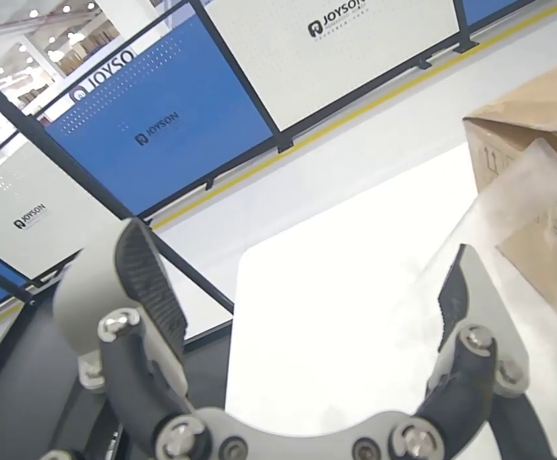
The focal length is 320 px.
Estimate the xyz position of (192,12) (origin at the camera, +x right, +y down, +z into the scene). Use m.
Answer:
(-0.530, -1.325, 1.903)

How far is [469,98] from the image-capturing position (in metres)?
1.616

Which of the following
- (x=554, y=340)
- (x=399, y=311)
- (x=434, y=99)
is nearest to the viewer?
(x=554, y=340)

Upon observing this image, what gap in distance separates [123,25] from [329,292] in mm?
5727

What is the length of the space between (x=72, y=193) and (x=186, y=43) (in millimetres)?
1520

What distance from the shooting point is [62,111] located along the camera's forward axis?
224.2 centimetres

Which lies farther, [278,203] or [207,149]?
[207,149]

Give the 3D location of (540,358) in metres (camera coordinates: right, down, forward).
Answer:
(0.221, 0.109, 0.242)

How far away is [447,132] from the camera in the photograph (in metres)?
1.524

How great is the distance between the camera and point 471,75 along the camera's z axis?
5.715ft

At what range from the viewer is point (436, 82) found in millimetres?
1887

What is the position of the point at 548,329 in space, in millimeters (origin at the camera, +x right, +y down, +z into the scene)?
(235, 87, 251)

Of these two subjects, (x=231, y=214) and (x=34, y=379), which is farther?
(x=231, y=214)

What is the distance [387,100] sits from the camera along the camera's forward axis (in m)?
2.053

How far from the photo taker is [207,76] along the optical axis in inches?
83.09

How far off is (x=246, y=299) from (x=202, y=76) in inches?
79.52

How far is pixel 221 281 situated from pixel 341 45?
66.27 inches

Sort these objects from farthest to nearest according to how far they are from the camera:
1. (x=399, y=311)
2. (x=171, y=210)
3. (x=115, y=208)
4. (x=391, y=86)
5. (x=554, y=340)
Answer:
(x=171, y=210), (x=391, y=86), (x=115, y=208), (x=399, y=311), (x=554, y=340)

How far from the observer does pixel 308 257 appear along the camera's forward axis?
1.613ft

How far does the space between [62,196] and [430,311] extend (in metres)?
3.000

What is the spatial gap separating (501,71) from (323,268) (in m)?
1.892

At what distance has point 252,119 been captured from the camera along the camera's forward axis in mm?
2288

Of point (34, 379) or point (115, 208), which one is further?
point (115, 208)
